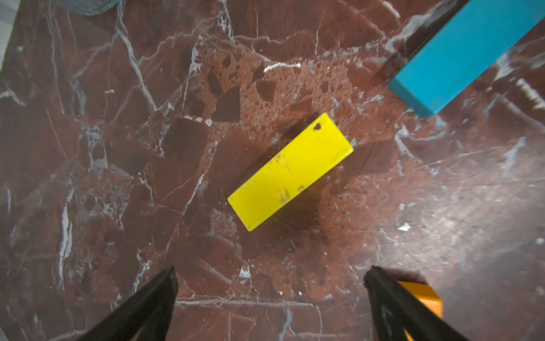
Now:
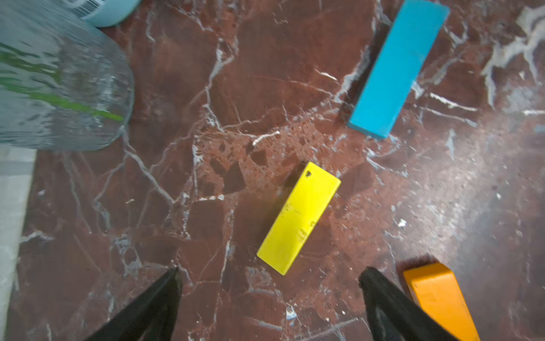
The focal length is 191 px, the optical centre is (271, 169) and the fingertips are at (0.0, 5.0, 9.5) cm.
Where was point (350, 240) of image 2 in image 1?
[336, 224]
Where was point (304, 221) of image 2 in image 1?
[292, 182]
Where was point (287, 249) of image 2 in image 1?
[263, 205]
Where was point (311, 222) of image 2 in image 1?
[300, 186]
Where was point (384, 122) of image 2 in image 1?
[440, 94]
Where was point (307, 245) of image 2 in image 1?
[286, 210]
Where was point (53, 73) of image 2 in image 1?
out of view
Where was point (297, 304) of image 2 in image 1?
[255, 266]
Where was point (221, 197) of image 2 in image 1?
[208, 122]
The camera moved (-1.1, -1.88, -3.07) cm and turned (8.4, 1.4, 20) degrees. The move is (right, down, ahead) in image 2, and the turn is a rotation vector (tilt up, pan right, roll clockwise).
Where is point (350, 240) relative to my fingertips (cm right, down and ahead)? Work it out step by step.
Same point in image 1: (336, 224)
Lens distortion: small, but non-square pixels can throw off triangulation
Depth ≈ 16.3 cm
Right of the camera ≈ 6.7 cm
Down from the camera ≈ 5.7 cm
Offset = (right, down, depth) - fingertips = (6.7, 5.7, 16.3) - (0.0, 5.0, 9.5) = (6.7, 0.7, 6.8) cm
Is that point where the fingertips would close? no
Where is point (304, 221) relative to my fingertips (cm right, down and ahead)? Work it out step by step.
Same point in image 1: (292, 182)
Lens distortion: small, but non-square pixels can throw off triangulation
Depth ≈ 15.8 cm
Right of the camera ≈ 2.7 cm
Down from the camera ≈ 4.1 cm
Offset = (right, down, depth) - fingertips = (2.7, 4.1, 15.8) - (0.0, 5.0, 9.5) = (2.7, -0.9, 6.3) cm
Is that point where the fingertips would close? no
